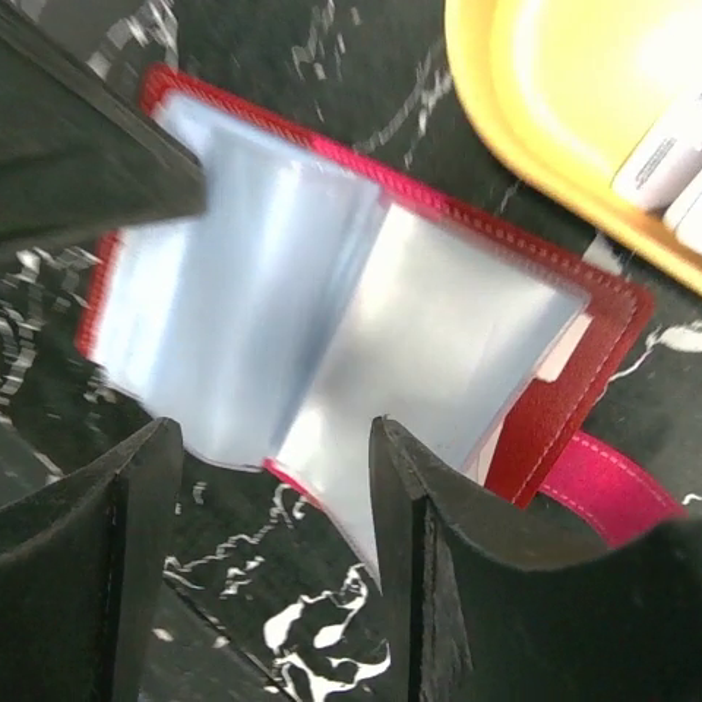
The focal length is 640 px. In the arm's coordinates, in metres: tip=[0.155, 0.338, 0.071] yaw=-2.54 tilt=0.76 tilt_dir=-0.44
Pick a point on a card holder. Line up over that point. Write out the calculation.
Card holder: at (340, 303)
Where the gripper would land: (338, 387)
Gap right in the image ~ 0.001 m
Gap up in the image ~ 0.024 m
Image right, in the arm's axes = (cos(yaw), sin(yaw)) = (cos(-2.54), sin(-2.54)) = (-0.824, -0.566)
Image up, in the arm's axes = (-sin(yaw), cos(yaw)) = (0.566, -0.824)
Move = gap right * image right + gap up * image up = 0.001 * (-0.824, -0.566) + 0.024 * (0.566, -0.824) = (0.013, -0.020) m
Goal = tip + move = (0.155, 0.338) + (0.013, -0.020) = (0.168, 0.318) m
Distance to move = sqrt(0.013**2 + (-0.020)**2) = 0.024 m
Lined up before moving (within 0.02 m)? 0.024 >= 0.02, so no
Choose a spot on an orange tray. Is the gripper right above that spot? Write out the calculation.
Orange tray: at (519, 40)
Where the gripper would land: (338, 387)
Gap right in the image ~ 0.044 m
Gap up in the image ~ 0.090 m
Image right, in the arm's axes = (cos(yaw), sin(yaw)) = (cos(-2.54), sin(-2.54)) = (-0.824, -0.566)
Image up, in the arm's axes = (-sin(yaw), cos(yaw)) = (0.566, -0.824)
Move = gap right * image right + gap up * image up = 0.044 * (-0.824, -0.566) + 0.090 * (0.566, -0.824) = (0.015, -0.099) m
Goal = tip + move = (0.155, 0.338) + (0.015, -0.099) = (0.170, 0.239) m
Distance to move = sqrt(0.015**2 + (-0.099)**2) = 0.100 m
Lined up (within 0.02 m)? 0.100 >= 0.02, so no
